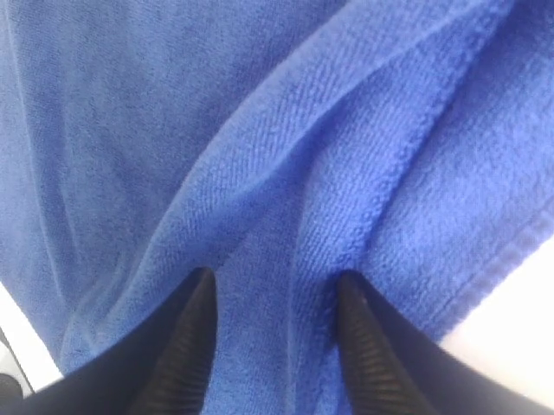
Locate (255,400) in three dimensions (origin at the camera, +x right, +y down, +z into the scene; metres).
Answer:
(-0.007, 0.074, 0.151)

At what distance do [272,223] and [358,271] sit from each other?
33 millimetres

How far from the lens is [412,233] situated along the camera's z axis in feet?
0.361

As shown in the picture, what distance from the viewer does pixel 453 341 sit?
0.366 ft

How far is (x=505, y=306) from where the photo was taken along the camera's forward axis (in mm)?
103

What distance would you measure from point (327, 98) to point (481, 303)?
0.210 ft

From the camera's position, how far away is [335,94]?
0.106m

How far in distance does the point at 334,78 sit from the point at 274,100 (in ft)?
0.055

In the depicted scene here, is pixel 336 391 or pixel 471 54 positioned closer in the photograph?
pixel 471 54

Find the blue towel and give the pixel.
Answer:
[130, 130]

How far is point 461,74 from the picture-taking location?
10.0cm

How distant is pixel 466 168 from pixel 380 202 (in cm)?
2.2

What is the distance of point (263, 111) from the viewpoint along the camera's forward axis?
113mm

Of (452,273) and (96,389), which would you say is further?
(452,273)

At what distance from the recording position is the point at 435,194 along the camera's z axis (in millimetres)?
106

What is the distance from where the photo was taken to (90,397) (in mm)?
62

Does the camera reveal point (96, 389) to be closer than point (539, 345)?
Yes

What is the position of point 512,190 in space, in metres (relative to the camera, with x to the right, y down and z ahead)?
(0.055, 0.000, 0.100)
